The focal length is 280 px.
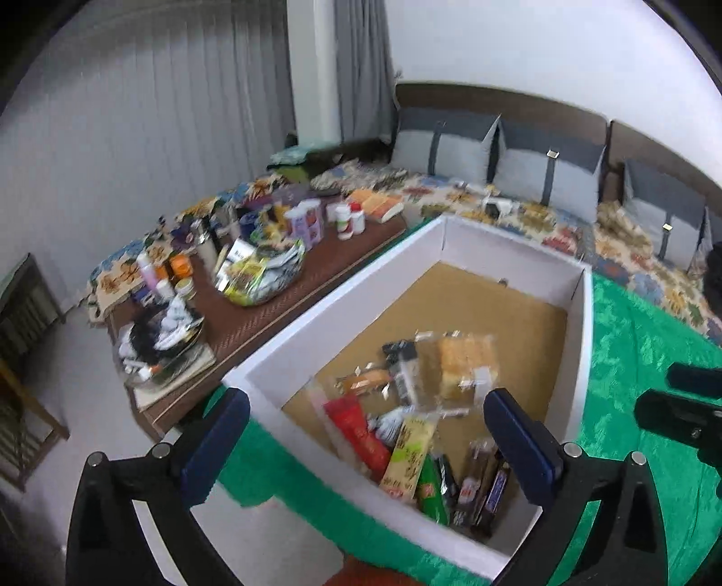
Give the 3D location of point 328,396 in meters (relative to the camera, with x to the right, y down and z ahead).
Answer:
(-0.046, 0.113, 0.344)

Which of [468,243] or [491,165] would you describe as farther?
[491,165]

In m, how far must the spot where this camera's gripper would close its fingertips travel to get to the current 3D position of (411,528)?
0.123

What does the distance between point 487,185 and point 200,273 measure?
1321 mm

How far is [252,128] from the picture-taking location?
2325 millimetres

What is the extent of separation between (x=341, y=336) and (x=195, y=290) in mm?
539

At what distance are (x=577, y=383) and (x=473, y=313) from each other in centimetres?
24.7

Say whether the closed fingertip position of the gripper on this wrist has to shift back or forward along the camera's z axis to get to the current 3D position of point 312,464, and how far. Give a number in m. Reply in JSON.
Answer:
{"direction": "forward", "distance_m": 0.061}

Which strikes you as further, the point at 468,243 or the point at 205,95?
the point at 205,95

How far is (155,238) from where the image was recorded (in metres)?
0.826

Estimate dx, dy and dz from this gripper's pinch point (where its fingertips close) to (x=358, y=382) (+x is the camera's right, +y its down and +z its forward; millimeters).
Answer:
(-7, 58, 212)

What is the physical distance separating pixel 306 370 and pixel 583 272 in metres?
0.485

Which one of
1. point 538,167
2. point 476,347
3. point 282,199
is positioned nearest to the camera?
point 476,347

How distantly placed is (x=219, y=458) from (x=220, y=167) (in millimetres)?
2999

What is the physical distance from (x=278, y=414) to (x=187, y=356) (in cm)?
35.7

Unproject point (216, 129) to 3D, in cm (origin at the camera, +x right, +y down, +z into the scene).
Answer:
(-145.4, -177.2, 202.5)

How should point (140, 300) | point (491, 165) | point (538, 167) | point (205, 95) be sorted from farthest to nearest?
point (205, 95) > point (491, 165) > point (538, 167) > point (140, 300)

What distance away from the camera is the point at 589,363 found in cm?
23.5

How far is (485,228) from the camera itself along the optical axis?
0.480 meters

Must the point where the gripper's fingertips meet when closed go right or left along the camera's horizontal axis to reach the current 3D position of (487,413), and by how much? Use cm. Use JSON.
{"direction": "right", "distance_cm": 5.3}

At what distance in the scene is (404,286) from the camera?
0.491 metres

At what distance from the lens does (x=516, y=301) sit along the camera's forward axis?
47.0cm

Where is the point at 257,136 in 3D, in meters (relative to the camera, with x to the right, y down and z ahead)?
(-1.145, -1.864, 2.420)

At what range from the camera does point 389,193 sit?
3.785 feet

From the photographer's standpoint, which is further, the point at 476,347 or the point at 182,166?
the point at 182,166

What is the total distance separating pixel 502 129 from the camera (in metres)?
1.095

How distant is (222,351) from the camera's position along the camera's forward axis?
522mm
